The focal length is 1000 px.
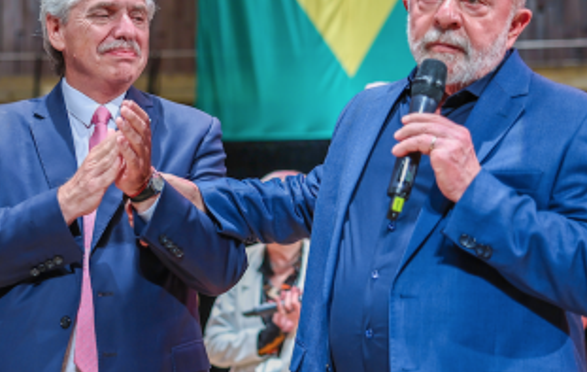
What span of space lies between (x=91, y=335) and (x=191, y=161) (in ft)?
1.48

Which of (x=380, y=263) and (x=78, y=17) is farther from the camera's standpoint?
(x=78, y=17)

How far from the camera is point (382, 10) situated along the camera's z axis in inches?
208

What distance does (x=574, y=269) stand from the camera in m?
1.66

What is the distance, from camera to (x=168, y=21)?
934cm

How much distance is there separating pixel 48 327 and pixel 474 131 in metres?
0.90

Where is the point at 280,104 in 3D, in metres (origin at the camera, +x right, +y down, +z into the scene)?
(-0.07, -0.43, 5.24)

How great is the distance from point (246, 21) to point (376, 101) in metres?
3.35

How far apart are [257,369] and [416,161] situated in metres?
2.71

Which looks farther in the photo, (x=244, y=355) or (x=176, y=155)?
(x=244, y=355)

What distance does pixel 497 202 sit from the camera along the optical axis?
5.43 feet

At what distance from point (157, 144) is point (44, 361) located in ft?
1.74

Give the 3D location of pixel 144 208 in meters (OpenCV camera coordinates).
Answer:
(-0.29, 0.04, 1.93)

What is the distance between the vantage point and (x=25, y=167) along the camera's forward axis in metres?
2.08

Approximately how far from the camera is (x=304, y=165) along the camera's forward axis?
263 inches

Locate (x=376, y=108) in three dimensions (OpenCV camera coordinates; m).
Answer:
(0.17, -0.16, 2.02)

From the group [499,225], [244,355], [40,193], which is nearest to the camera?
[499,225]

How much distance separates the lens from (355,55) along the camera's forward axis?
5.22m

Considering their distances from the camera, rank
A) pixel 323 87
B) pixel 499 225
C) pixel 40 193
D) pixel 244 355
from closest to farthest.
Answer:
pixel 499 225
pixel 40 193
pixel 244 355
pixel 323 87

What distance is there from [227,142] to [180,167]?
471cm

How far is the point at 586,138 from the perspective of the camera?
178cm

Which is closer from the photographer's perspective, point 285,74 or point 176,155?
point 176,155

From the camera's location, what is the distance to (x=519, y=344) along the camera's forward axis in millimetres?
1721
